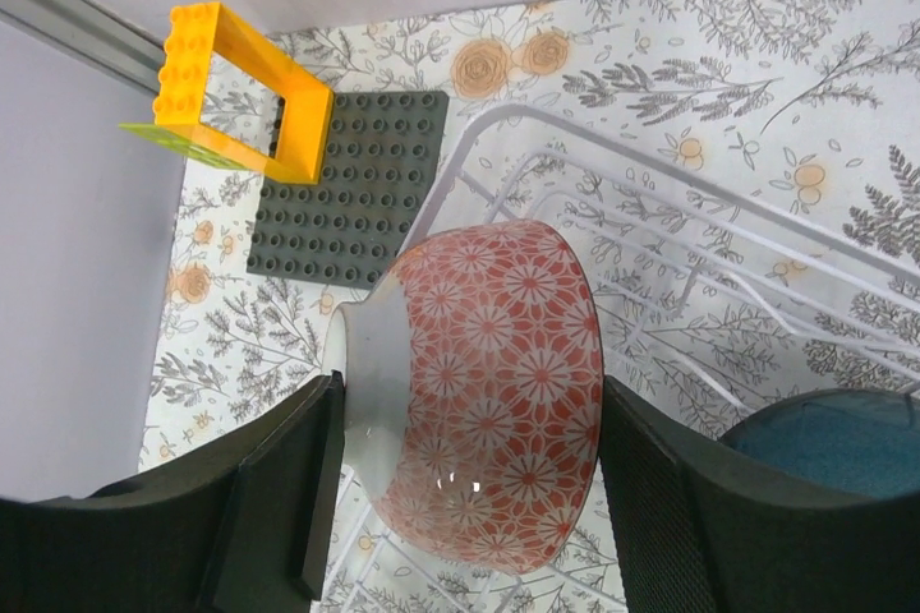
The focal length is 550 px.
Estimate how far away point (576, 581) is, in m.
0.284
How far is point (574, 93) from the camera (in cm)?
31.3
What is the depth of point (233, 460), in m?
0.085
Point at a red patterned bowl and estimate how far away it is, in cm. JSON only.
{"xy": [463, 351], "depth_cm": 12.4}
